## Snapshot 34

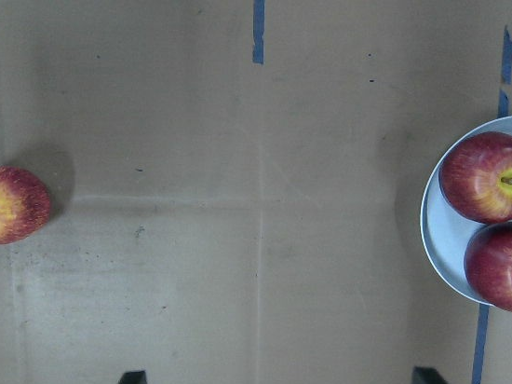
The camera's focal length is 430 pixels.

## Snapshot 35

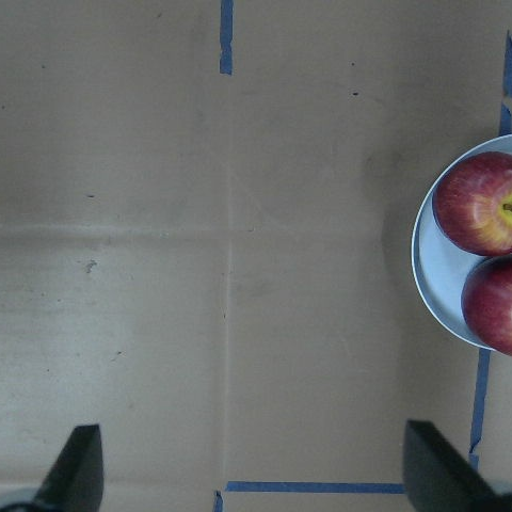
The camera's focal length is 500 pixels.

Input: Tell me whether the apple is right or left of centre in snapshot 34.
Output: Left
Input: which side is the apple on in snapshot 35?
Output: Right
